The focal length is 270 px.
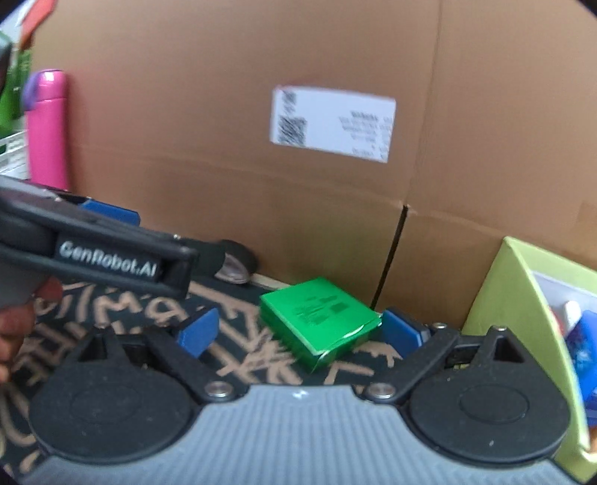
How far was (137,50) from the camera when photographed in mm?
199

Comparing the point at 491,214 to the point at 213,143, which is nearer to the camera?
the point at 491,214

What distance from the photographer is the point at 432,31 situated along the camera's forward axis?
0.14m

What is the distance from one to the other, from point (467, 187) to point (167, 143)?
0.877ft

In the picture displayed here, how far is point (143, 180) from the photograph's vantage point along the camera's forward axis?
262mm

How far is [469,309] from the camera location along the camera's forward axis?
0.23 m

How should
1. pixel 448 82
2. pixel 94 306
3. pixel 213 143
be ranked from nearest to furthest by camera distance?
pixel 448 82 → pixel 94 306 → pixel 213 143

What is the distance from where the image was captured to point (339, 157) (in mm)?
205

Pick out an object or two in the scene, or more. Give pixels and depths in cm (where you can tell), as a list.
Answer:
- green packet [321, 323]: 18.7 cm
- mat [243, 358]: 17.5 cm
- pink bottle [49, 127]
- tape roll [235, 261]: 24.3 cm
- light green open box [522, 310]

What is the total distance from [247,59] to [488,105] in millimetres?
188

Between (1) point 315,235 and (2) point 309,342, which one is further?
(1) point 315,235

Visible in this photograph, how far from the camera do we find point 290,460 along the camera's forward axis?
0.04m

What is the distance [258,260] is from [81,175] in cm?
28.6

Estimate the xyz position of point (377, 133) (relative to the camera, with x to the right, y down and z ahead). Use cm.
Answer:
(5.5, -8.4, 18.9)

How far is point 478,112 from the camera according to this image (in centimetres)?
15.9

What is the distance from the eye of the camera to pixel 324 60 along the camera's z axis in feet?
0.57

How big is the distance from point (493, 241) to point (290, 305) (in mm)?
177

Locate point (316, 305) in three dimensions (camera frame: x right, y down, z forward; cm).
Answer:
(1.1, 4.3, 20.4)
